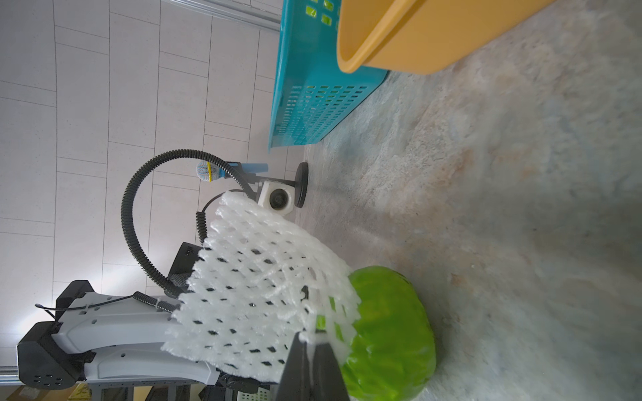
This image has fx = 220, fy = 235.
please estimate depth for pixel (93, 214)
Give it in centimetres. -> 66.0 centimetres
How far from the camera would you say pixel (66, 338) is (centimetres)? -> 28.8 centimetres
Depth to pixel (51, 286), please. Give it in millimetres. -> 667 millimetres
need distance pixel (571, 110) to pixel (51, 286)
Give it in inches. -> 42.4 inches
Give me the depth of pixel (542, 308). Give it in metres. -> 0.088 metres
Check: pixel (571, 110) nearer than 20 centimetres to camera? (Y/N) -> Y
